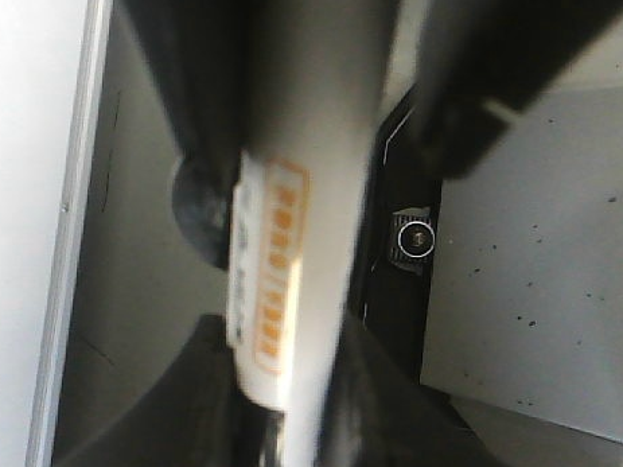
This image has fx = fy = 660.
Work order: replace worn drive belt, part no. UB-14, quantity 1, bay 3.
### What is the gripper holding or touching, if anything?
It seems to be holding a white, marker-like cylinder with orange printing on it.

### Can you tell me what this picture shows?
A close-up, blurry view of a white cylindrical object with orange printing between dark gripper fingers, with pale, speckled surfaces and a dark strip behind it.

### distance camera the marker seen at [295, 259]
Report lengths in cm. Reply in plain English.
The marker seen at [295, 259] sits 7.9 centimetres from the camera.

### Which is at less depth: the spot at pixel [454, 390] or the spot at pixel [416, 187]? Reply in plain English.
Looking at the spot at pixel [454, 390] and the spot at pixel [416, 187], what sits nearer the lens is the spot at pixel [454, 390].

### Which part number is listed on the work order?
UB-14

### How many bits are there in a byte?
Eight

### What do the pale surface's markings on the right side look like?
It has small dark specks scattered across it.

